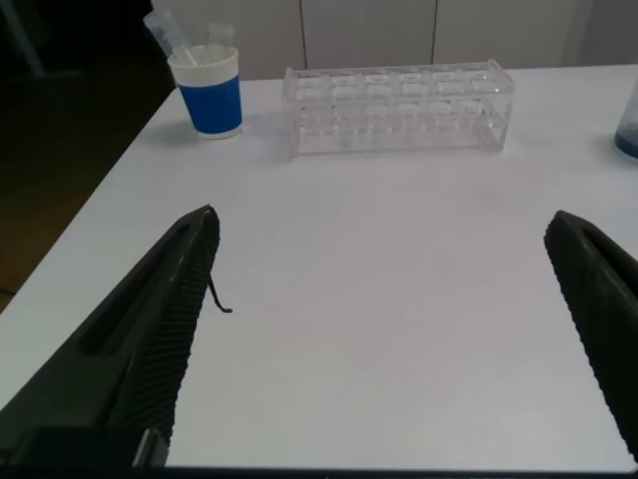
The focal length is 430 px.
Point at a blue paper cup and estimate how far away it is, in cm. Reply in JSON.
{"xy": [209, 81], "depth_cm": 47.0}
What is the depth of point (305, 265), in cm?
35.1
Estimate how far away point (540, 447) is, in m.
0.236
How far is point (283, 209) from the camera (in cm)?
40.9
